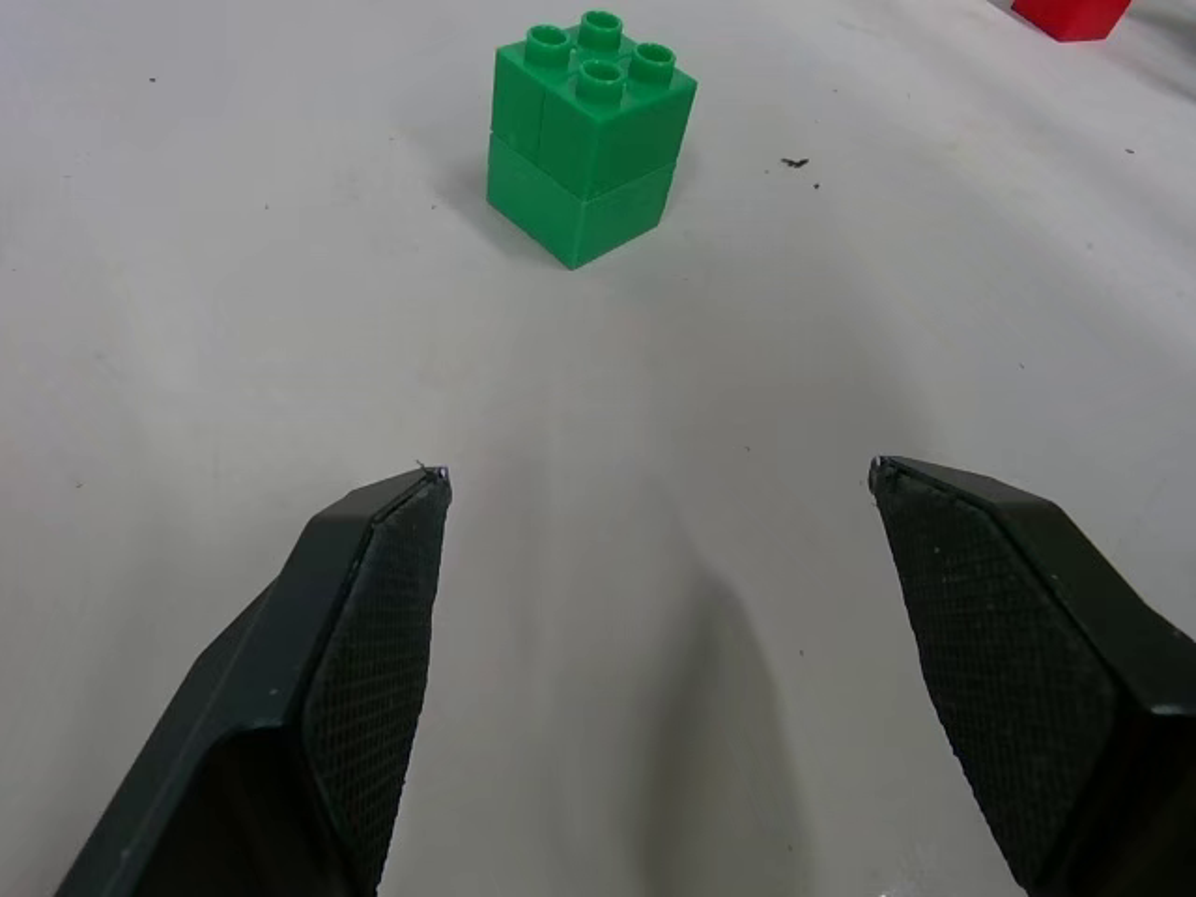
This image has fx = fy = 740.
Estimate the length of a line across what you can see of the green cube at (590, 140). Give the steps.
Real size ≈ 4.5 cm
Opposite edges: (493, 114), (675, 163)
Size in the image = √((675 − 493)² + (163 − 114)²) = 188 px
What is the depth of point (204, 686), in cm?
6.0
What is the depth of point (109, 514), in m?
0.123
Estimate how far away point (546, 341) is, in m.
0.166
